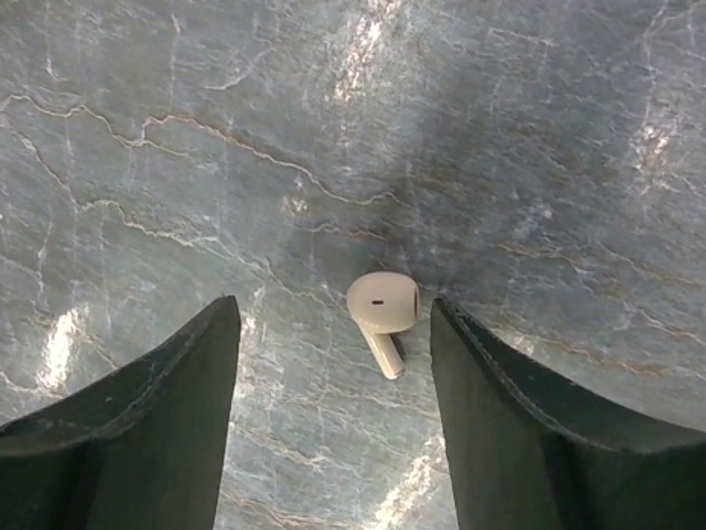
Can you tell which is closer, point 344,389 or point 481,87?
point 481,87

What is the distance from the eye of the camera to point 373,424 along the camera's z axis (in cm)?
17.6

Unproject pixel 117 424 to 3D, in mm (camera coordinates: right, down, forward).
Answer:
(-30, 20, 76)

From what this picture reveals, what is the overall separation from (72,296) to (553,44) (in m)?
0.161

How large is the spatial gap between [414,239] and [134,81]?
0.278ft

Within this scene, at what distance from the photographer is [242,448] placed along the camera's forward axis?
19.6 centimetres

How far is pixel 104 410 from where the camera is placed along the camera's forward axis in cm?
8.2

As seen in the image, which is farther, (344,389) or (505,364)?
(344,389)

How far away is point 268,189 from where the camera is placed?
15.5 cm

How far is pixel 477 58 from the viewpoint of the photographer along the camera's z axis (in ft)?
0.416

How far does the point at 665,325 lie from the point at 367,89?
8.8 cm

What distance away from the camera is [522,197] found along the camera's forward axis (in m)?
0.136

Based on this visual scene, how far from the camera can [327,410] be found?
0.588 feet

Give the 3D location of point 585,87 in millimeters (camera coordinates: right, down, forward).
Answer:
(49, -37, 123)

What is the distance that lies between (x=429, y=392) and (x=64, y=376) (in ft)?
0.427

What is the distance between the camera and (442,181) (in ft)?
0.460

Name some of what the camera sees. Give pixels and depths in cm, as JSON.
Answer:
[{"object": "grey marbled worktop", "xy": [589, 90], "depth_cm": 12.3}]

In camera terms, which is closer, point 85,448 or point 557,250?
point 85,448
